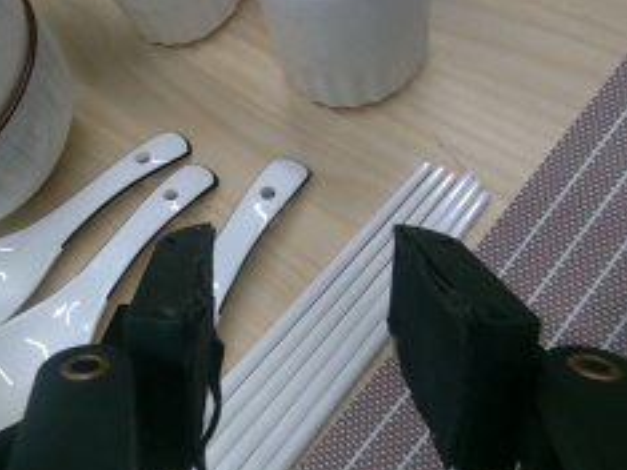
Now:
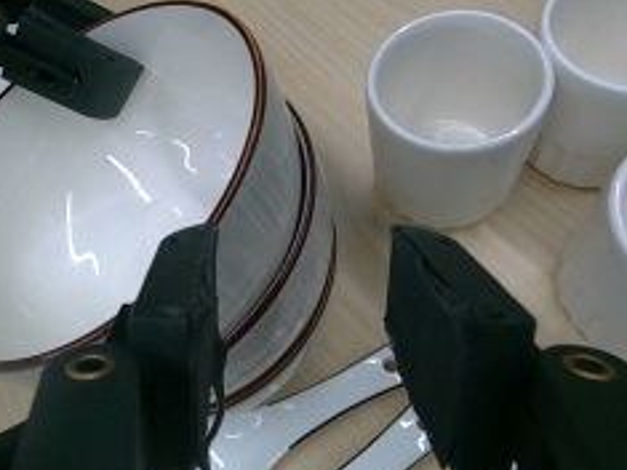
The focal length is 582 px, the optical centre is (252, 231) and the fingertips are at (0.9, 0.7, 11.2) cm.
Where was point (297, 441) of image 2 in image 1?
[68, 240]
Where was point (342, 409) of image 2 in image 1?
[103, 203]
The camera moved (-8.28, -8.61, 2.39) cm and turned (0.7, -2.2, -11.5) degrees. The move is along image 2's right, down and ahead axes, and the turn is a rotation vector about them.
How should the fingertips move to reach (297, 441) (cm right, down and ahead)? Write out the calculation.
In image 1: (68, 240)
Lens distortion: small
Corrected for the turn = (68, 240) rotated by (-0.7, 2.2, 11.5) degrees = (93, 213)
Disparity in y = 213 - 441 = -228 px
Pixels from centre = 213 - 231 = -18 px
Depth = (focal length * move down - pixels from centre * move ahead) / disparity = (582 * (-8.61) - (-18) * 2.39) / (-228) = (-5011.02 - (-43.02)) / (-228) = -4968 / (-228) = 21.8 cm
Right of the camera = (x - centre x) * depth / focal length = (297 - 252) * 21.8 / 582 = 1.7 cm
Down from the camera = (y - centre y) * depth / focal length = (441 - 231) * 21.8 / 582 = 7.9 cm
Offset = (right, down, depth) - fingertips = (1.7, 7.9, 21.8) - (0.9, 0.7, 11.2) = (0.8, 7.2, 10.6) cm
Is that point where the fingertips would close? no
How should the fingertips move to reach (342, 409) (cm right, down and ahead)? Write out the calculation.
In image 1: (103, 203)
Lens distortion: small
Corrected for the turn = (103, 203) rotated by (-0.7, 2.2, 11.5) degrees = (134, 184)
Disparity in y = 184 - 409 = -225 px
Pixels from centre = 184 - 231 = -47 px
Depth = (focal length * move down - pixels from centre * move ahead) / disparity = (582 * (-8.61) - (-47) * 2.39) / (-225) = (-5011.02 - (-112.33)) / (-225) = -4898.69 / (-225) = 21.8 cm
Right of the camera = (x - centre x) * depth / focal length = (342 - 252) * 21.8 / 582 = 3.4 cm
Down from the camera = (y - centre y) * depth / focal length = (409 - 231) * 21.8 / 582 = 6.7 cm
Offset = (right, down, depth) - fingertips = (3.4, 6.7, 21.8) - (0.9, 0.7, 11.2) = (2.5, 6.0, 10.6) cm
Is that point where the fingertips would close? no
